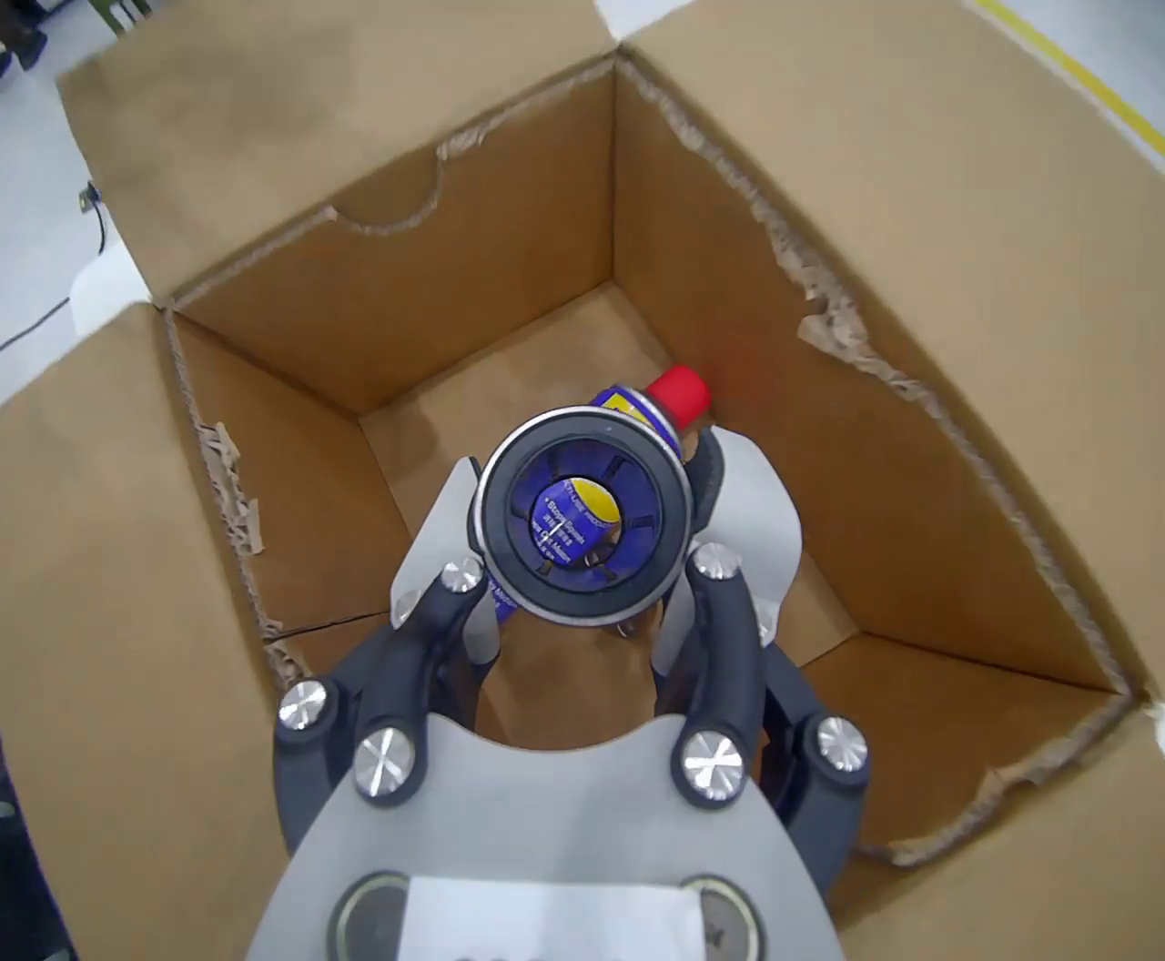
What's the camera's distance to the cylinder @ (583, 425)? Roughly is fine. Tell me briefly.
In this image, the depth of the cylinder @ (583, 425) is roughly 10 centimetres.

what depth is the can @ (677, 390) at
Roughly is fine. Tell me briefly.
From where the picture was taken, the can @ (677, 390) is about 26 centimetres away.

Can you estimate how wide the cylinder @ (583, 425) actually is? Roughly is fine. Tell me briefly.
The real width of the cylinder @ (583, 425) is roughly 5 centimetres.

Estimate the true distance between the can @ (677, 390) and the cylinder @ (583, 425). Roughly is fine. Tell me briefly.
The straight-line distance between the can @ (677, 390) and the cylinder @ (583, 425) is 18 centimetres.

